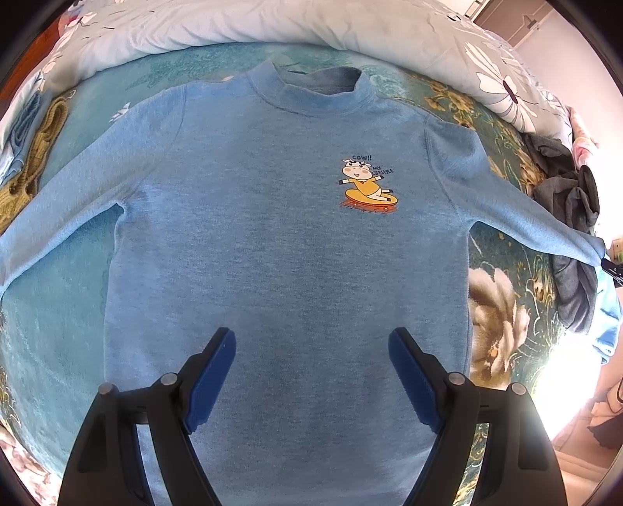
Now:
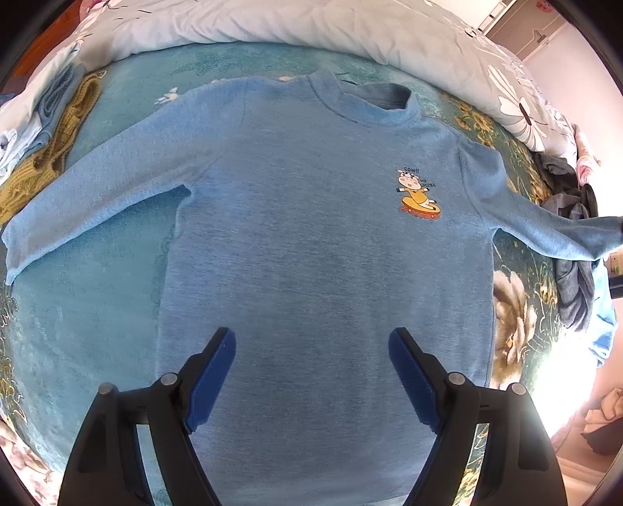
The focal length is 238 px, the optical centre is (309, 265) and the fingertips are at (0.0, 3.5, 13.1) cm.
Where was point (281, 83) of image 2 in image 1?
[220, 84]
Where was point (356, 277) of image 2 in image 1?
[284, 286]
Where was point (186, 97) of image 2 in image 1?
[130, 113]
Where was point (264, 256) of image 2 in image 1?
[188, 267]
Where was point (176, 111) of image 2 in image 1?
[122, 128]
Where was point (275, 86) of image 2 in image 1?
[213, 88]
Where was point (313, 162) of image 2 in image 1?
[244, 162]
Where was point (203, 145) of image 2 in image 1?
[142, 159]
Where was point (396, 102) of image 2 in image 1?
[348, 86]
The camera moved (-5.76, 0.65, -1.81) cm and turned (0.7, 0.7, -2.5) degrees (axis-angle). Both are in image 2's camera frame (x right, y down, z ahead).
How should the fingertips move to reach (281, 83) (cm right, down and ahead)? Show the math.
Same point in image 1: (220, 84)
Lens distortion: too large to triangulate
Depth by eye ≈ 20.3 cm
Right of the camera ≈ -3.0 cm
Down from the camera ≈ -19.9 cm
From the fingertips = (right, down, depth) - fingertips = (-3.0, -19.9, 20.3) - (0.0, 3.5, 13.1) = (-3.0, -23.4, 7.2) cm
Between the fingers? no
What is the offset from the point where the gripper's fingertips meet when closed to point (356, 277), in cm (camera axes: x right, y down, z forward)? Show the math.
Same point in image 1: (284, 286)
Lens distortion: small
Corrected for the turn = (284, 286) rotated by (-0.7, -0.7, 2.5) degrees = (280, 288)
Shift in x = 280 - 356 = -76 px
Pixels from centre = 280 - 309 = -29 px
Depth = (focal length * move right - pixels from centre * move ahead) / shift = (238 * (-5.76) - (-29) * (-1.81)) / (-76) = (-1370.88 - 52.49) / (-76) = -1423.37 / (-76) = 18.7 cm
Right of the camera = (x - centre x) * depth / focal length = (356 - 309) * 18.7 / 238 = 3.7 cm
Down from the camera = (y - centre y) * depth / focal length = (277 - 265) * 18.7 / 238 = 0.9 cm
From the fingertips = (right, down, depth) - fingertips = (3.7, 0.9, 18.7) - (0.0, 3.5, 13.1) = (3.7, -2.6, 5.6) cm
Between the fingers? no
